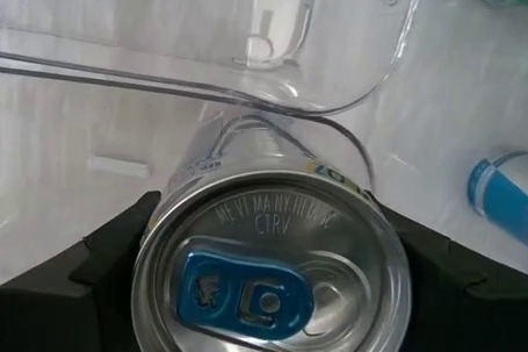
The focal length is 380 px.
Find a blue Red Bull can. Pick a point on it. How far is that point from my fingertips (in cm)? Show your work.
Where the fingertips would meet: at (260, 211), depth ≈ 11.0 cm
Blue Red Bull can: at (272, 272), depth ≈ 6.7 cm
Ahead = object depth - fingertip depth = 6.7 - 11.0 = -4.3 cm
Right of the fingertips ≈ -0.2 cm
Down from the fingertips ≈ 0.3 cm
Straight-line distance = √(ahead² + right² + down²) = √((-4.3)² + (-0.2)² + 0.3²) = 4.3 cm
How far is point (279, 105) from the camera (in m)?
0.236
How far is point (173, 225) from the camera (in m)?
0.071
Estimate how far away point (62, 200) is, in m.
0.251
